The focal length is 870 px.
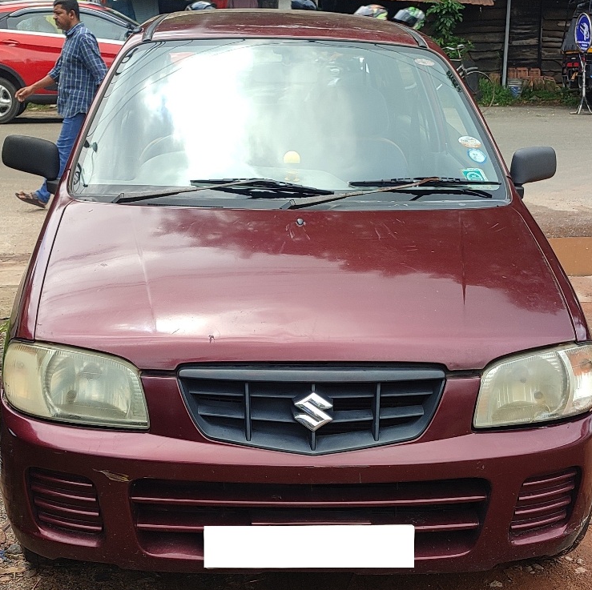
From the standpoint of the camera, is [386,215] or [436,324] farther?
[386,215]

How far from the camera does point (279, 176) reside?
3055mm

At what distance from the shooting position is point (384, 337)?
7.06ft

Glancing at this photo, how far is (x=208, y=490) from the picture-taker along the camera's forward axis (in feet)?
6.98

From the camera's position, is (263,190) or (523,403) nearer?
(523,403)

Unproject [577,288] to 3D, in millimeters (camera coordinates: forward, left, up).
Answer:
(5647, -1833, 42)

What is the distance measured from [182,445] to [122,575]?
0.81 m

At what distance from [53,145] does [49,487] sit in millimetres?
1658

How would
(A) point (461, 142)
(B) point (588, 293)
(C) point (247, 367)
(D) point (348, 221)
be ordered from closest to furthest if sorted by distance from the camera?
(C) point (247, 367)
(D) point (348, 221)
(A) point (461, 142)
(B) point (588, 293)

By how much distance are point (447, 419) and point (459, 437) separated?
56 millimetres

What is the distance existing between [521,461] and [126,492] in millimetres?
972

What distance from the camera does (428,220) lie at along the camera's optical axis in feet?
9.09

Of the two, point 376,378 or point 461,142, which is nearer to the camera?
point 376,378

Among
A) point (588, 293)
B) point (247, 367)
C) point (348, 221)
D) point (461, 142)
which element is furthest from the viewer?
point (588, 293)

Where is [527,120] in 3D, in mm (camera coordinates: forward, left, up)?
(15284, -4088, 3084)

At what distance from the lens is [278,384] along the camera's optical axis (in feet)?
6.94

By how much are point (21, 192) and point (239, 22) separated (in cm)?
444

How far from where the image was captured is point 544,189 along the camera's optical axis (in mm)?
8864

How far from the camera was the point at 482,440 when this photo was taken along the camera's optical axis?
2.14 meters

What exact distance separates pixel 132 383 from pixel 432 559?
0.87 m

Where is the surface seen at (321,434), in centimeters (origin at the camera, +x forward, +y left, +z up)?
(215, -6, -35)

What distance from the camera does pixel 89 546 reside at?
2.17 meters

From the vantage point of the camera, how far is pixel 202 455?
6.80 ft
